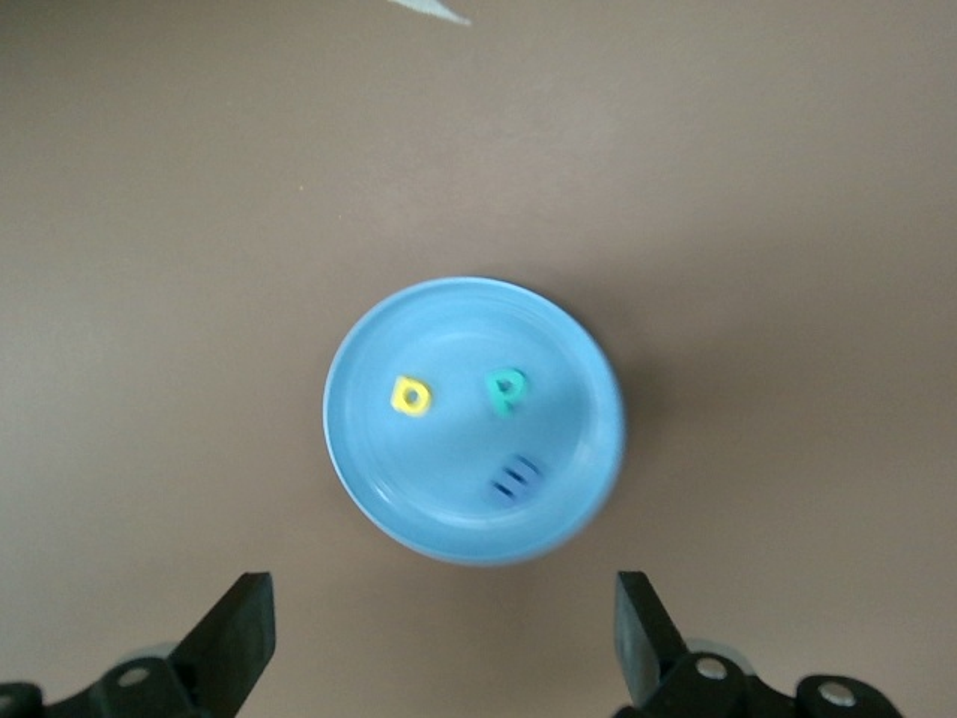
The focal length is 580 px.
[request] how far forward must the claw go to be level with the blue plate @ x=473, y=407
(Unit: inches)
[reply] 9.1 inches forward.
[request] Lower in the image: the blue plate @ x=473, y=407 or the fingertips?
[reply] The fingertips.
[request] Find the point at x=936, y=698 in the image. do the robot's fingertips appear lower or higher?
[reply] Higher.
